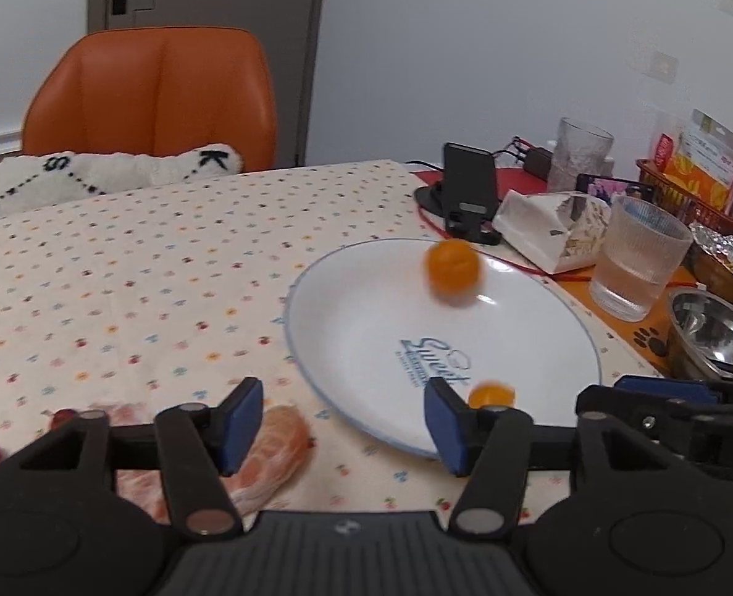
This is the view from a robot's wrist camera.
The estimated depth of the point at (499, 324) from the camera is 335mm.
The distance from the camera to the point at (579, 139) is 498mm.
A string stretched from the point at (499, 324) to the point at (434, 486) would measure 147mm.
The nearer to the camera, of the point at (76, 298) and the point at (611, 42), is the point at (76, 298).
The distance from the camera to the point at (146, 383) is 252mm.
The point at (434, 486) sits 229mm from the camera.
The depth of the point at (70, 262) is 332mm.
